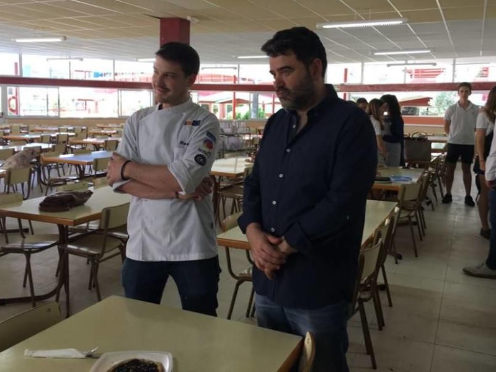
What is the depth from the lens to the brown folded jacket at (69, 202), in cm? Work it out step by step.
Opposite edges: (38, 205), (90, 196)
True span across the view ≈ 37.2 cm
Span in the image = √((90 - 38)² + (205 - 196)²) = 53 px
Focal length ≈ 460 px
Depth = focal length · true span / span in the image = 460 · 37.2 / 53 = 322.9 cm
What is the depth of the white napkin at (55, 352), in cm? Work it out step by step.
Opposite edges: (24, 353), (86, 353)
True span across the view ≈ 17.7 cm
Span in the image = 86 - 24 = 62 px
Depth = focal length · true span / span in the image = 460 · 17.7 / 62 = 131.3 cm
